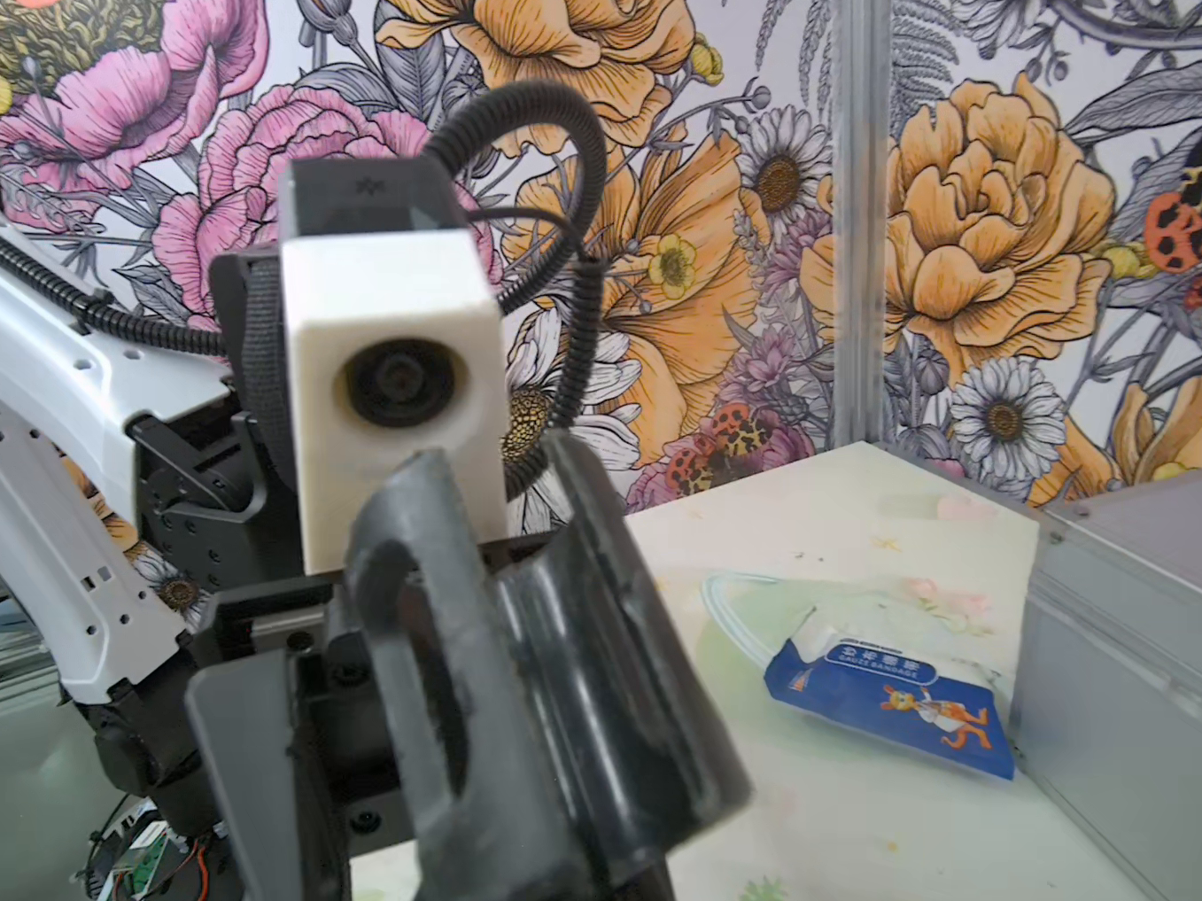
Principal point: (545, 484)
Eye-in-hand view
If the camera's axes are x right, y down, z forward, what are the coordinates of the glossy blue packet relative to the camera, in inches?
(8.3, 4.2, 15.7)
